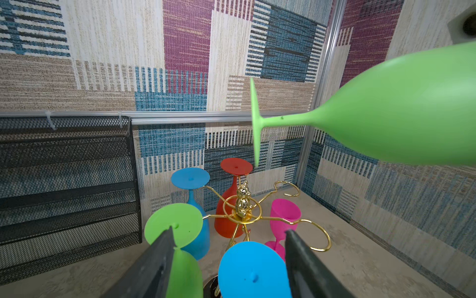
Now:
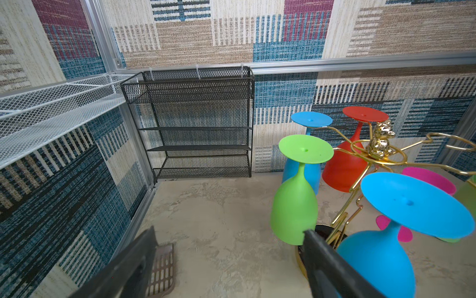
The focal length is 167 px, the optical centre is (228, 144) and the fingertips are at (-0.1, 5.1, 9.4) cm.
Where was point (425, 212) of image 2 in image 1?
[264, 287]
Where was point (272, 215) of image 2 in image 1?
out of view
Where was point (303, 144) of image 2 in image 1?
[174, 218]
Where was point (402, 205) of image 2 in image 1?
[250, 283]
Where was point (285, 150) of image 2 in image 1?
[157, 227]
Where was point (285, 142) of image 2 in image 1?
[157, 217]
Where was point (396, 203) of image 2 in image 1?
[245, 282]
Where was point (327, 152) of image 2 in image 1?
[196, 227]
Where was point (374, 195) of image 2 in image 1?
[228, 277]
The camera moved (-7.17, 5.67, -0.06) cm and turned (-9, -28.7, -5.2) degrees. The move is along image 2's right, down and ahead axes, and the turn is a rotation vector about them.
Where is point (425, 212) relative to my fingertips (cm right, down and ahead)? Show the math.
Same point in image 1: (264, 287)
Lens distortion: small
Without the rotation = (264, 287) rotated by (9, 28.7, 5.2) degrees = (344, 280)
Disparity in x = 344 - 425 = -81 px
Pixels from centre = 344 - 228 = 116 px
Depth = (focal length · move right - pixels from centre · move ahead) / disparity = (167 · (-7.17) - 116 · (-0.06)) / (-81) = (-1197.39 - (-6.96)) / (-81) = -1190.43 / (-81) = 14.7 cm
Right of the camera ≈ 17.4 cm
Down from the camera ≈ 5.6 cm
From the fingertips = (right, down, depth) - fingertips = (17.4, 5.6, 14.7) - (-0.1, 5.1, 9.4) = (17.5, 0.5, 5.3) cm
Would closing now pinch that exact spot? no
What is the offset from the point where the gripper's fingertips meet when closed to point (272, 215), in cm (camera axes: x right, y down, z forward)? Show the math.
Same point in image 1: out of view, so can't triangulate
Depth ≈ 31.4 cm
Right of the camera ≈ 8.4 cm
Down from the camera ≈ 12.6 cm
From the fingertips = (right, down, depth) - fingertips = (8.4, 12.6, 31.4) - (-0.1, 5.1, 9.4) = (8.5, 7.5, 22.0) cm
Would closing now pinch that exact spot? no
